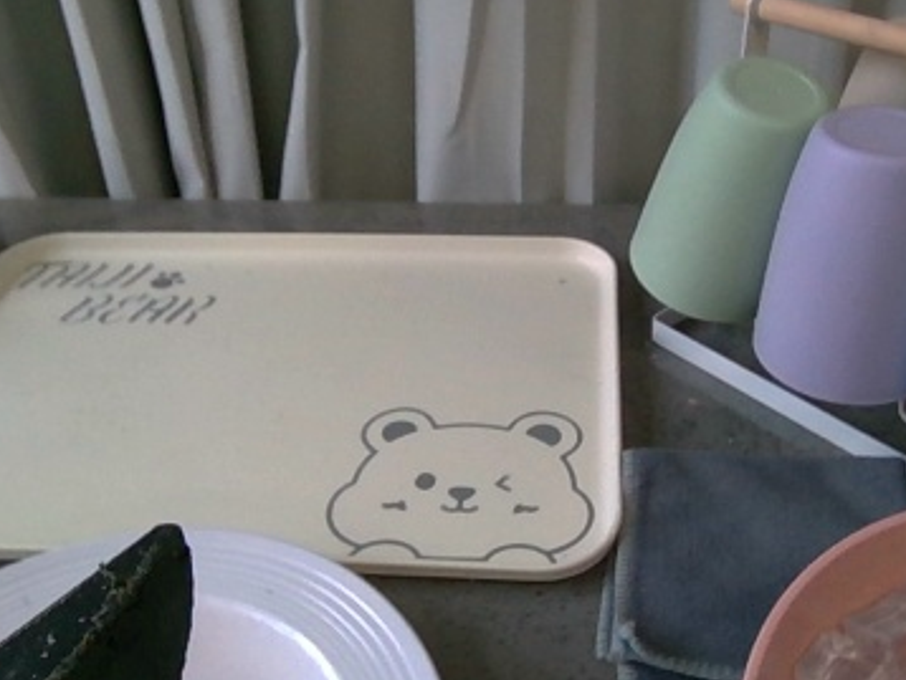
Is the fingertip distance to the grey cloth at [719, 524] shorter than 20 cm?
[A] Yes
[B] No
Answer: B
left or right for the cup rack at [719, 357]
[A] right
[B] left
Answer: A
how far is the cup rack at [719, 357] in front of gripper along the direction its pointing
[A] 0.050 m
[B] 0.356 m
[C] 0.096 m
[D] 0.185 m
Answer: B
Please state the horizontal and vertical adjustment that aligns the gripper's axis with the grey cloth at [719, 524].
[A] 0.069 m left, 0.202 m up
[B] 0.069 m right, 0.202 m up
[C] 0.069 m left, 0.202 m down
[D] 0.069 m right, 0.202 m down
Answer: D
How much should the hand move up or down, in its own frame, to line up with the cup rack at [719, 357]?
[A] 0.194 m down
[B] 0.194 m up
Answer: A
